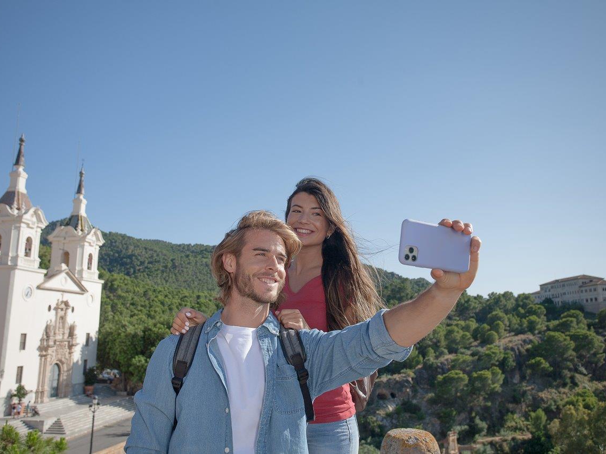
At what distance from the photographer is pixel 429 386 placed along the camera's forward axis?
38.3 m

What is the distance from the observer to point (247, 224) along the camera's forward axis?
2049 millimetres

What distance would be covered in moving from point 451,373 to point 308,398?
37567 mm

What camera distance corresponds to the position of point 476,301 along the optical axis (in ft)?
192

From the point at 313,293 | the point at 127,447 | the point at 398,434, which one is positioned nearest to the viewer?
the point at 127,447

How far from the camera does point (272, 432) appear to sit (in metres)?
1.72

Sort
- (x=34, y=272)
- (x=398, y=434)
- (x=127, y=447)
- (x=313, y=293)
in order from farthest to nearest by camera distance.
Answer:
(x=34, y=272) → (x=398, y=434) → (x=313, y=293) → (x=127, y=447)

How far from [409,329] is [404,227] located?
373mm

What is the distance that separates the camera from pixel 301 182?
299 centimetres

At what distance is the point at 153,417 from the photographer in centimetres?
170

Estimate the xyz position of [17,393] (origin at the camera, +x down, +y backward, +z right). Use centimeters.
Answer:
(838, -2258, -1438)

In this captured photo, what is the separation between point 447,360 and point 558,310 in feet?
91.0

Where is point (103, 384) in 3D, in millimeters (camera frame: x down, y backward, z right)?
(10992, -31252, -13876)

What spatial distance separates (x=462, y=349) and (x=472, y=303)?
50.8 ft

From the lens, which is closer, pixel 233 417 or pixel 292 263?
pixel 233 417

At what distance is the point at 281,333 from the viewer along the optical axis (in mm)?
1903

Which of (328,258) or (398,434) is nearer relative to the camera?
(328,258)

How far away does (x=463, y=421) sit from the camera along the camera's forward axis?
116 ft

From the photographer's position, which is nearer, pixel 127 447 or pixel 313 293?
pixel 127 447

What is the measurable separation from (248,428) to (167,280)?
67159 mm

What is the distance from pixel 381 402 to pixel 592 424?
1449 cm

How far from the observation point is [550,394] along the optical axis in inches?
1477

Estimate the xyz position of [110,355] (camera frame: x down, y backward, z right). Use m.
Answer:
(8.70, -30.26, -12.97)
